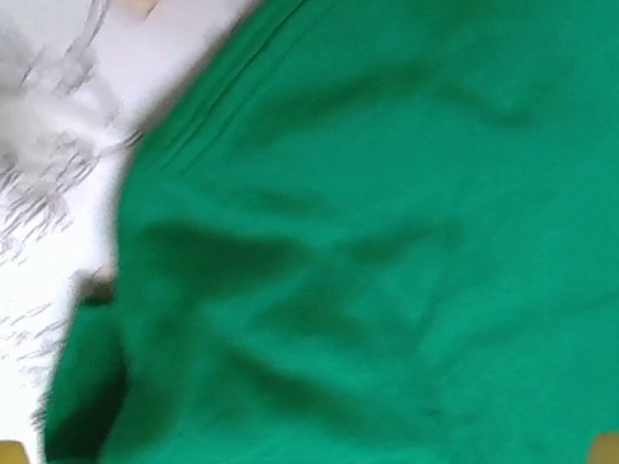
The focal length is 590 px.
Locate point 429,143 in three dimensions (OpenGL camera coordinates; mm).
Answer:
(36, 27, -181)

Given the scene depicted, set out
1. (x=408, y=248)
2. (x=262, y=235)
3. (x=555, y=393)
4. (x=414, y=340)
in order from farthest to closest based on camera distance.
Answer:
(x=555, y=393) > (x=414, y=340) > (x=408, y=248) > (x=262, y=235)

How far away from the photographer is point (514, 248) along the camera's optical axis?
0.711 ft

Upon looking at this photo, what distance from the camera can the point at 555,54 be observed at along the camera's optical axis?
0.188m

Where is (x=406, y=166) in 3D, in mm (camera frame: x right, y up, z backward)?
(29, 20, -181)

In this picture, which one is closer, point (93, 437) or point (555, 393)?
point (93, 437)

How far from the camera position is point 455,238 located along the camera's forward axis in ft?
0.660

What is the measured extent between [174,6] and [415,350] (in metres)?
0.143

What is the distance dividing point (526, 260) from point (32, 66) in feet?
0.581

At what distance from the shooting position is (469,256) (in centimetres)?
20.7

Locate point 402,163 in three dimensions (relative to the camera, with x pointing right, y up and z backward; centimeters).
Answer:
(2.8, 2.1, -18.0)

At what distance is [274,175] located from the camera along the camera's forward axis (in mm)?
162

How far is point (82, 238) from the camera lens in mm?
146

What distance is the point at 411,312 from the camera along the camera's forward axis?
0.677ft

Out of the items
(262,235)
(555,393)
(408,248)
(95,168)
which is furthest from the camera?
(555,393)

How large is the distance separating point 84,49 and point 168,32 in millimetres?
19

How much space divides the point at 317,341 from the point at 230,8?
0.099 m

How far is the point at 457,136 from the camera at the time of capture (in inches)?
7.28

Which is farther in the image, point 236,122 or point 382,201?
point 382,201

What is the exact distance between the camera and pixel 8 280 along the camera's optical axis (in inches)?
5.59

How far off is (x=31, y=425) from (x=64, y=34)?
0.346ft

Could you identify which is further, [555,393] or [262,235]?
[555,393]

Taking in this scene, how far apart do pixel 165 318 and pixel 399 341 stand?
9.0 cm
